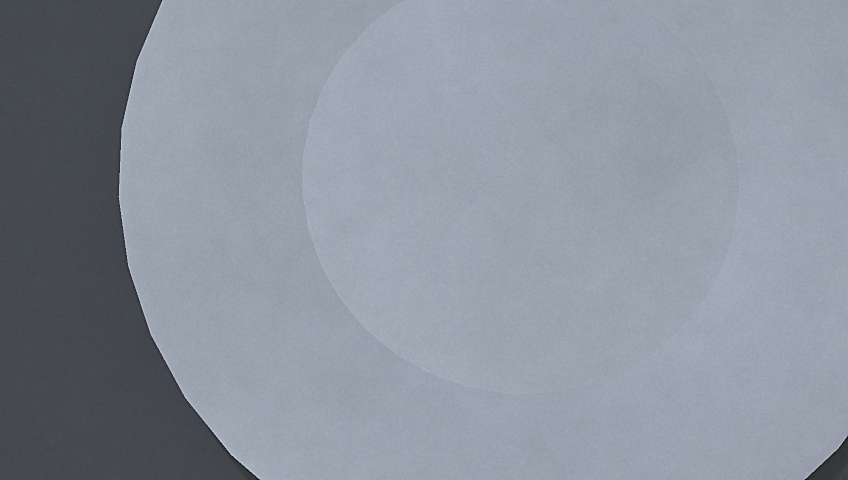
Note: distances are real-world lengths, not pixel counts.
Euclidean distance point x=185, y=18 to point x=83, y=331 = 85 mm
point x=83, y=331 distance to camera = 263 mm
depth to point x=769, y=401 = 245 mm
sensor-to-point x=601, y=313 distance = 260 mm
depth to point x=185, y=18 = 259 mm
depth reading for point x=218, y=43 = 261 mm
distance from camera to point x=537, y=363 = 258 mm
